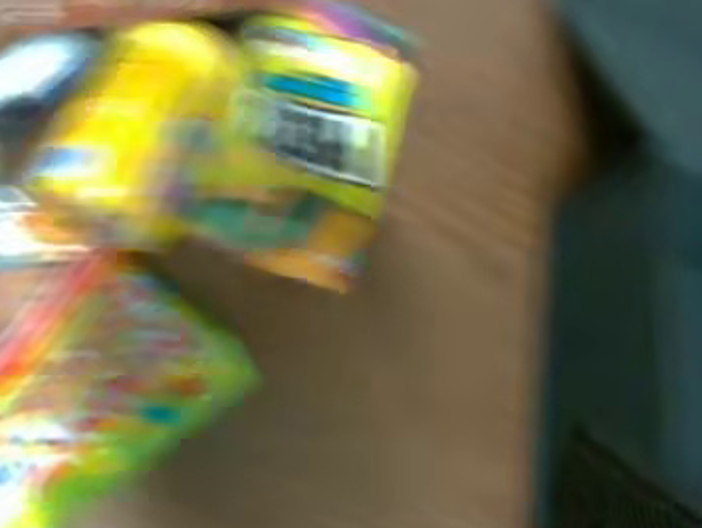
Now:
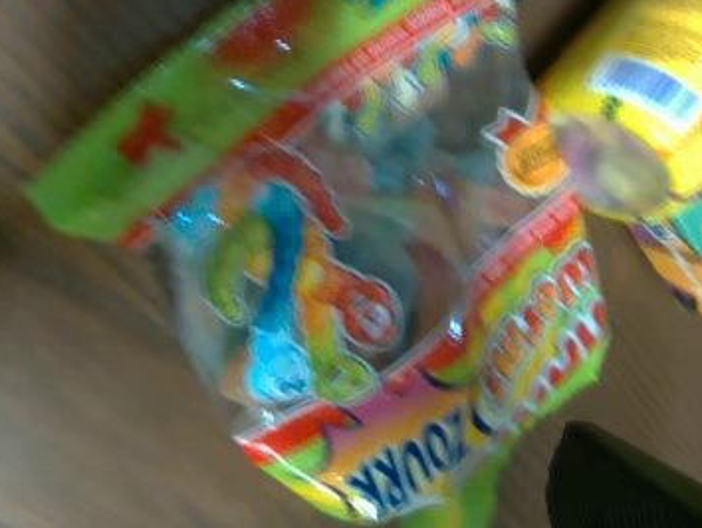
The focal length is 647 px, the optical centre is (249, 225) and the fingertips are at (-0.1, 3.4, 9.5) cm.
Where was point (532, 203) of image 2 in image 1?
[55, 269]
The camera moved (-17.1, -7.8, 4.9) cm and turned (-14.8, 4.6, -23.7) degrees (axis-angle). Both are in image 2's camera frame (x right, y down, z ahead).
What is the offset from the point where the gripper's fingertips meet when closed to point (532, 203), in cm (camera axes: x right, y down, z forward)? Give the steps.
Match in image 1: (55, 269)
Lens distortion: small
Without the rotation = (55, 269) rotated by (14.8, -4.6, 23.7) degrees = (25, 5)
Parallax in x = 25 - 532 = -507 px
Pixels from centre = 25 - 249 = -224 px
Depth = (focal length × move right - pixels from centre × move ahead) / parallax = (647 × (-17.1) - (-224) × 4.9) / (-507) = (-11063.7 - (-1097.6)) / (-507) = -9966.1 / (-507) = 19.7 cm
Right of the camera = (x - centre x) × depth / focal length = (532 - 249) × 19.7 / 647 = 8.6 cm
Down from the camera = (y - centre y) × depth / focal length = (203 - 225) × 19.7 / 647 = -0.7 cm
Offset = (right, down, depth) - fingertips = (8.6, -0.7, 19.7) - (-0.1, 3.4, 9.5) = (8.7, -4.1, 10.2) cm
Between the fingers? no
